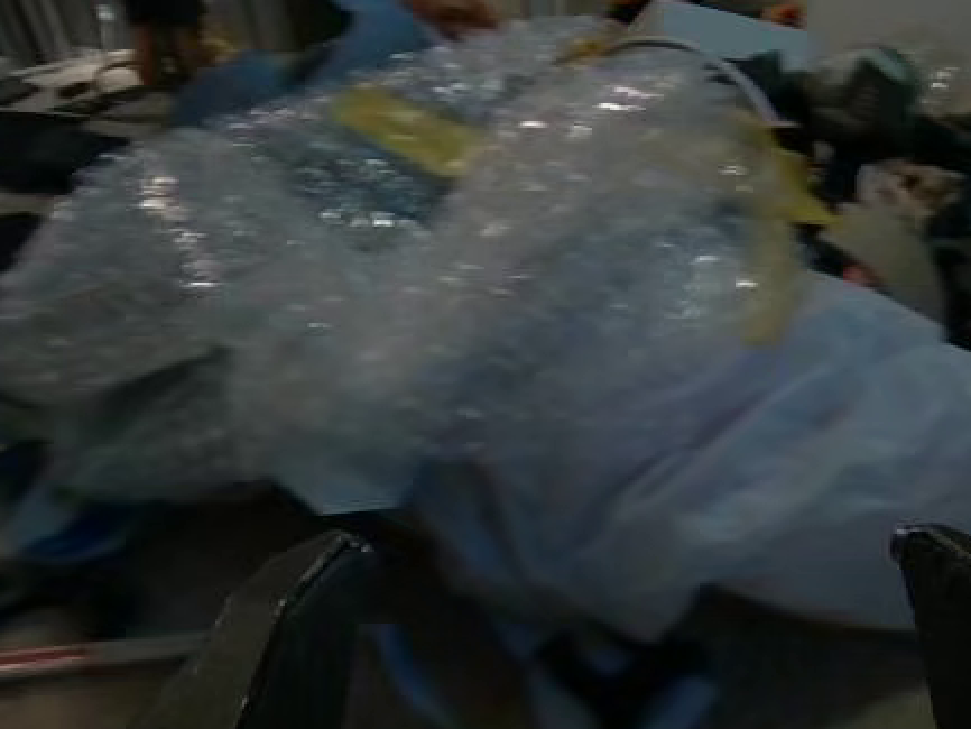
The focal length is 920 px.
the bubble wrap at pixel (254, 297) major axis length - 19 cm
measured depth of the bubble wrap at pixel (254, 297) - 19 cm
